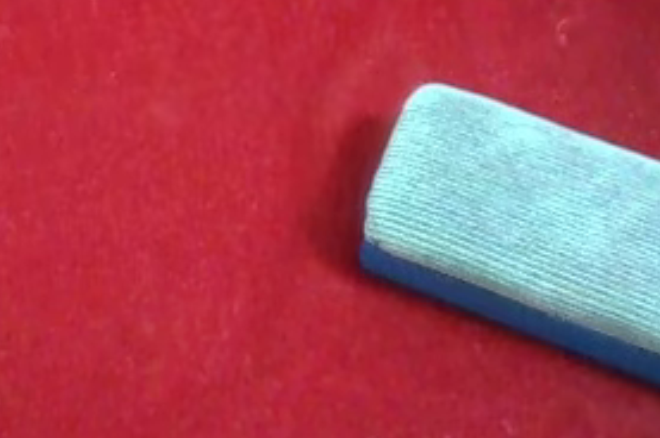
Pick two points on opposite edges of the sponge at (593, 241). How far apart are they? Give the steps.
Actual span ≈ 5.7 cm
Edges: (555, 343), (627, 151)
Span in pixels = √((627 − 555)² + (343 − 151)²) = 205 px
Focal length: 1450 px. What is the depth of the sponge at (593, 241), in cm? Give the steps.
Distance = focal length × actual span / span in pixels = 1450 × 5.7 / 205 = 40.3 cm
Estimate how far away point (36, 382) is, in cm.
38.7
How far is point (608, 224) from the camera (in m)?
0.39
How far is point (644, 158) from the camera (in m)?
0.40
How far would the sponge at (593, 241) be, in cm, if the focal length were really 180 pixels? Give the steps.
Distance = focal length × actual span / span in pixels = 180 × 5.7 / 205 = 5.0 cm
